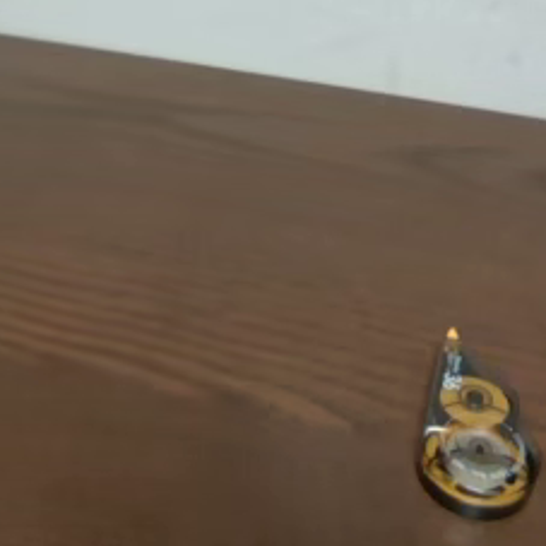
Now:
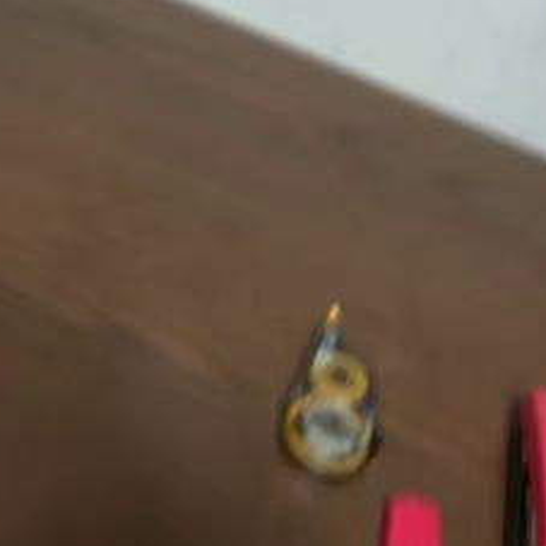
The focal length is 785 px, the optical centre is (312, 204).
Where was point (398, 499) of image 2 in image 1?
out of view
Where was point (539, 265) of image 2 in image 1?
out of view
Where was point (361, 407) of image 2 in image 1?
[508, 430]
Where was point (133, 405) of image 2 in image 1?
[253, 472]
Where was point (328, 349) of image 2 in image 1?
[454, 375]
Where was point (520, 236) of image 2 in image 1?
out of view
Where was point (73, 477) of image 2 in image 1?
out of view
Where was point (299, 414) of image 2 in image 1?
[439, 450]
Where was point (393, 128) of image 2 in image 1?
[472, 141]
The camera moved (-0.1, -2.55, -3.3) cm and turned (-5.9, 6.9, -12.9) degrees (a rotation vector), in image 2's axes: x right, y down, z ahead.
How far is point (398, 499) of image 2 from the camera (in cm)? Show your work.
In image 1: out of view, so can't triangulate
Depth: about 34.0 cm
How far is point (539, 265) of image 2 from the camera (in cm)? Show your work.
In image 1: out of view, so can't triangulate
Depth: about 52.1 cm
